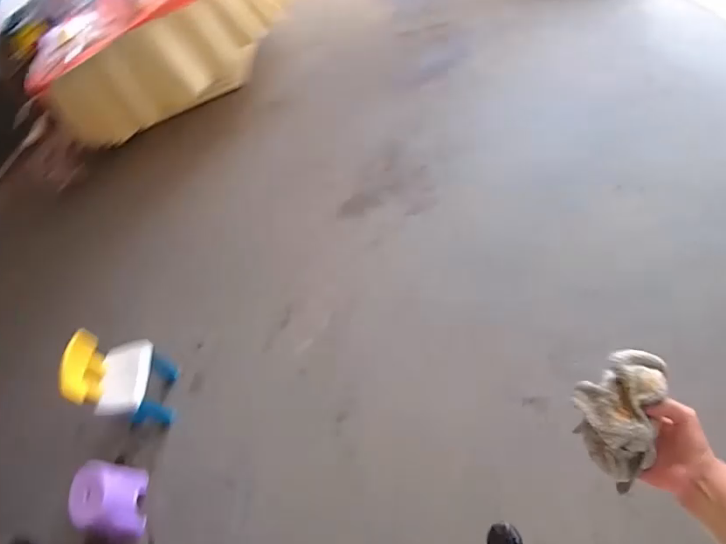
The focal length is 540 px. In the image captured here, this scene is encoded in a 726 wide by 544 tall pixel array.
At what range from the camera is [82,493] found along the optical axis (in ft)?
5.260

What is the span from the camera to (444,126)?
198.9cm

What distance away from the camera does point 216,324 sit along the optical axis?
195.2cm

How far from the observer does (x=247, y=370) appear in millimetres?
1832

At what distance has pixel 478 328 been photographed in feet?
5.699

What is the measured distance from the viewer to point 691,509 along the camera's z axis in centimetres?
42.7

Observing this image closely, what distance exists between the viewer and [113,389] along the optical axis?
1.750 meters

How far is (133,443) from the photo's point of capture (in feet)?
5.989

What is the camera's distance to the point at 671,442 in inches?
18.84
